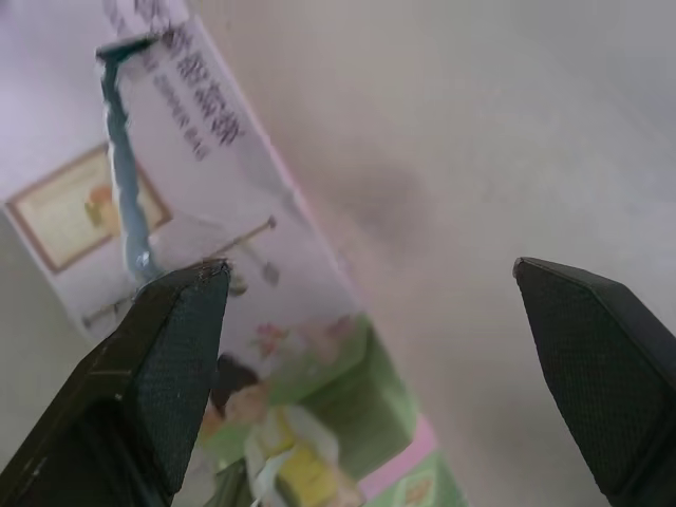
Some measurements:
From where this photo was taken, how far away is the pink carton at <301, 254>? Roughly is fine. 0.11 m
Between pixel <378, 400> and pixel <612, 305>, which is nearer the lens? pixel <612, 305>
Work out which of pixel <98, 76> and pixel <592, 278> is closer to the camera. pixel <592, 278>
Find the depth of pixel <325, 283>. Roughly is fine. 0.11 m
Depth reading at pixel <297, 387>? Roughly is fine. 0.11 m
